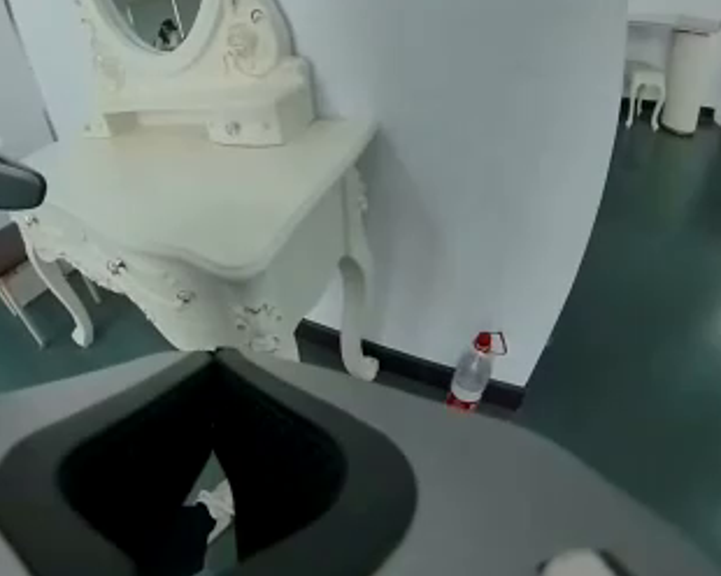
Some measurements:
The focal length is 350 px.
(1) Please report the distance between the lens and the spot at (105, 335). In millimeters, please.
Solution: 1209 millimeters.
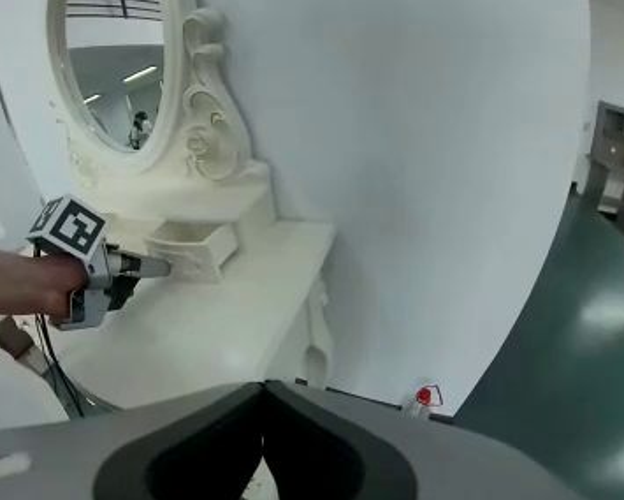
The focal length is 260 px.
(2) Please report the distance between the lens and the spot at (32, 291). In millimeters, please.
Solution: 204 millimeters.
